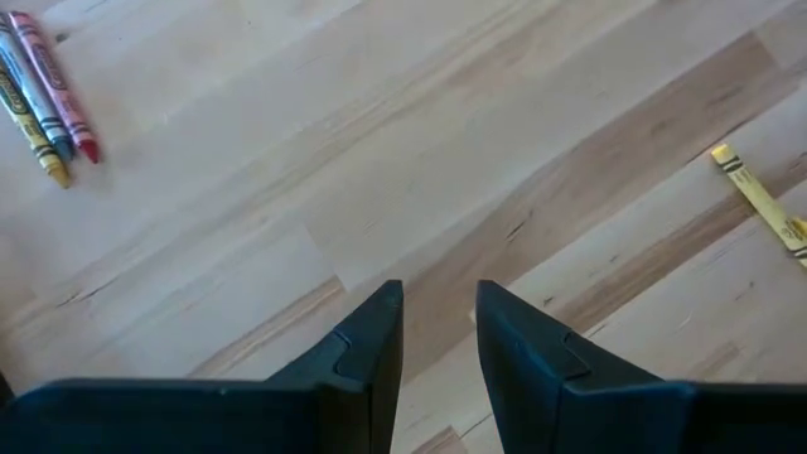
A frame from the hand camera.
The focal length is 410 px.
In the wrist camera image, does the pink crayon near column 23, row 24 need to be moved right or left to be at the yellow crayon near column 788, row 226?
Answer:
right
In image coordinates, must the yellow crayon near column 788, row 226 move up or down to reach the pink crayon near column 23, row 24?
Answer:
up
